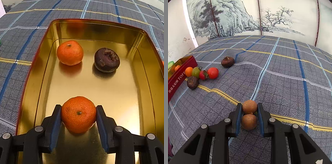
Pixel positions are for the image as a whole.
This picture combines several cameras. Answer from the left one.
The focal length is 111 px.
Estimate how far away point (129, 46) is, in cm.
20.8
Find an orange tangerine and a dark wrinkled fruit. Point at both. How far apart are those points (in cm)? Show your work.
Orange tangerine: at (79, 116), depth ≈ 10.3 cm
Dark wrinkled fruit: at (107, 60), depth ≈ 15.9 cm
Gap in the image plane ≈ 7.7 cm
Depth gap = 15.9 − 10.3 = 5.6 cm
Distance = √(gap in the image plane² + depth gap²) = √(7.7² + 5.6²) = 9.5 cm
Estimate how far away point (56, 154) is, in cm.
11.5
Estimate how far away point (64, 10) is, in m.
0.289
